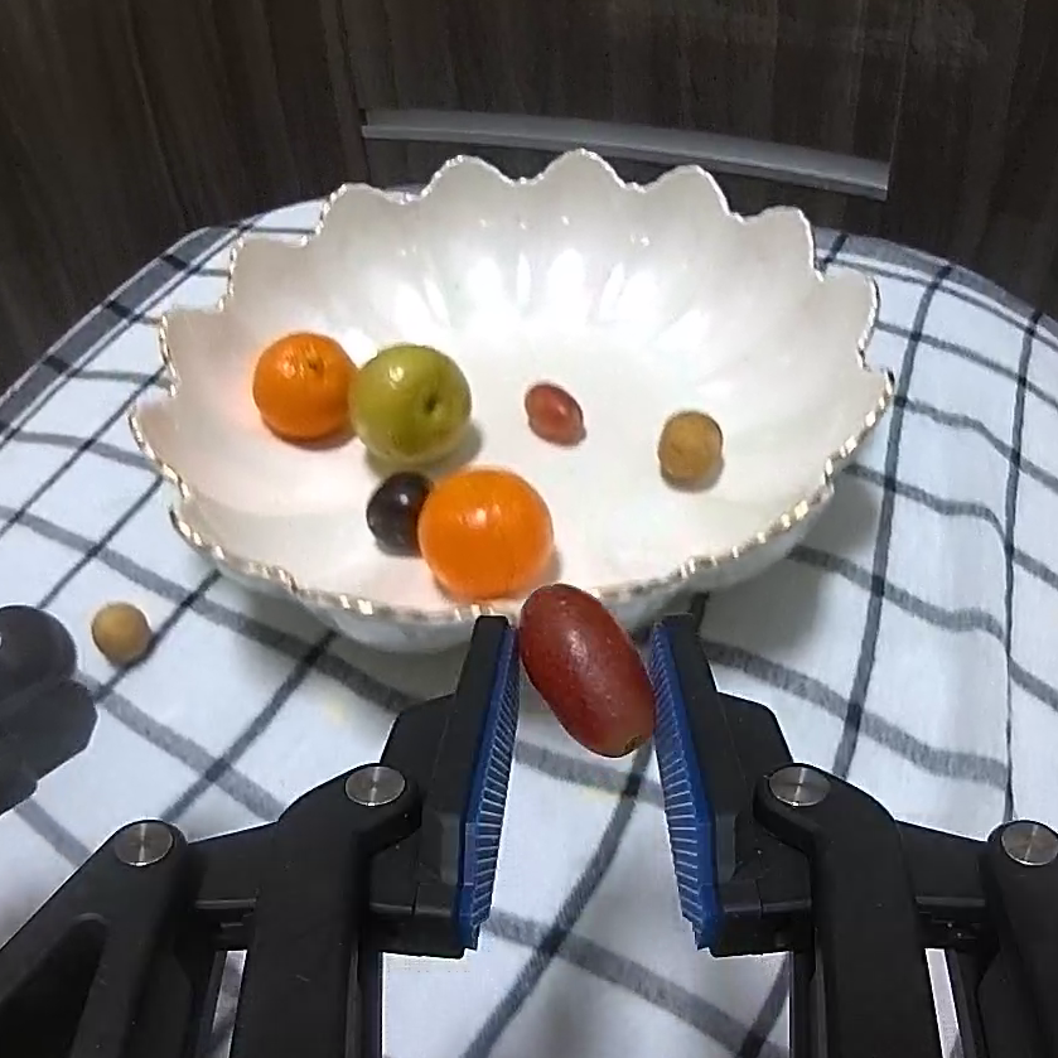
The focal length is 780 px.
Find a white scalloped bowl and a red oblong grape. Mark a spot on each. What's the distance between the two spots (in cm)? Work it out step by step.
White scalloped bowl: pixel (774, 305), depth ~ 32.8 cm
Red oblong grape: pixel (588, 671), depth ~ 11.4 cm
Gap across the image ~ 12.2 cm
Depth gap = 32.8 - 11.4 = 21.4 cm
Distance = sqrt(gap across the image**2 + depth gap**2) = sqrt(12.2**2 + 21.4**2) = 24.6 cm
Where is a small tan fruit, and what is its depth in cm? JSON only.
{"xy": [119, 633], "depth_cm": 23.7}
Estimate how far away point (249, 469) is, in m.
0.290
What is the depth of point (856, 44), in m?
0.597
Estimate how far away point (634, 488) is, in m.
0.299
